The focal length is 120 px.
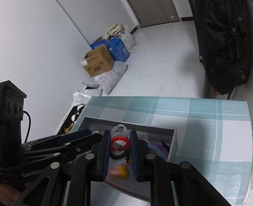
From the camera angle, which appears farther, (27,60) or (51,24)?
(51,24)

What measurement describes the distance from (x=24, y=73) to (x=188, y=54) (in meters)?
1.49

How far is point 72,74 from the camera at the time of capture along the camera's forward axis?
106.4cm

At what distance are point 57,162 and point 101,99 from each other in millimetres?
293

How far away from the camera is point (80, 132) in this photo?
0.575ft

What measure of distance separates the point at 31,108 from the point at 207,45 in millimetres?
1183

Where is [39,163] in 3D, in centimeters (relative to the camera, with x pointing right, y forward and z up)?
(-7.5, 6.9, -5.3)

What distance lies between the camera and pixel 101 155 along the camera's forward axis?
77 mm

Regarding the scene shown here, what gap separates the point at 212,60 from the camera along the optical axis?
0.27 m

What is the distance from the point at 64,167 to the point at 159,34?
1.88 meters

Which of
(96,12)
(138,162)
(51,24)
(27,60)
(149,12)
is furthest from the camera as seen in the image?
(149,12)

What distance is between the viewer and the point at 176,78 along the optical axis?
844 millimetres

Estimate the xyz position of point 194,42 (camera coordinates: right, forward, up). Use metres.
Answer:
(0.787, 1.037, 0.689)

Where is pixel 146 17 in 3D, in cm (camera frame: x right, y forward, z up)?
(42.8, 184.2, 168.9)

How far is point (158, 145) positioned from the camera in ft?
0.58

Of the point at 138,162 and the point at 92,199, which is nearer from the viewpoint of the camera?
the point at 138,162

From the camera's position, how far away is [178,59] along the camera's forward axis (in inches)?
38.32

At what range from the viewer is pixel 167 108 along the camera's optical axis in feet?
0.76

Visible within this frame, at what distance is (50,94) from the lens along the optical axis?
35.06 inches

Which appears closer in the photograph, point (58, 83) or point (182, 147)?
point (182, 147)

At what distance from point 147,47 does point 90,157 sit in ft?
4.99

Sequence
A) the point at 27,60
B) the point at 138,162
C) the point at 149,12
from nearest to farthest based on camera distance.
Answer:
the point at 138,162, the point at 27,60, the point at 149,12

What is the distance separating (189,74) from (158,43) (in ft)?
2.42
